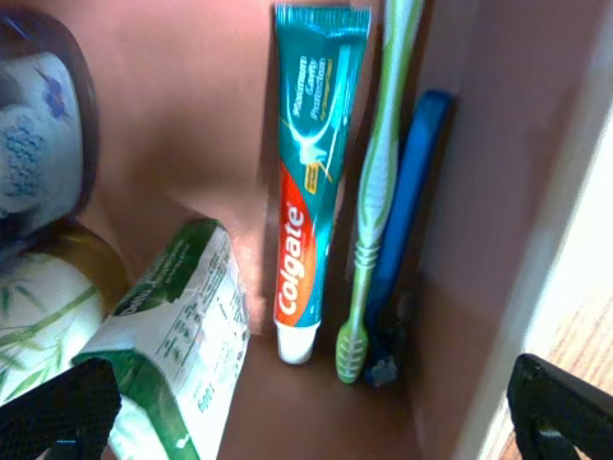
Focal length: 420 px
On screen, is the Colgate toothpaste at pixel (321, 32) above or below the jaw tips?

Above.

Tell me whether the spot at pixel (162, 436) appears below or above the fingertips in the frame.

Below.

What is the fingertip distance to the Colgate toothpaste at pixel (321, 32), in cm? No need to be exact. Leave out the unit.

11

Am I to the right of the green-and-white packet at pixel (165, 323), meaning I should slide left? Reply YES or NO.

YES.

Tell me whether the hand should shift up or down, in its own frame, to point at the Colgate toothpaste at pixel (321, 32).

up

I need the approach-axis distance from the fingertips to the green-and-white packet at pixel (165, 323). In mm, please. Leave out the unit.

29

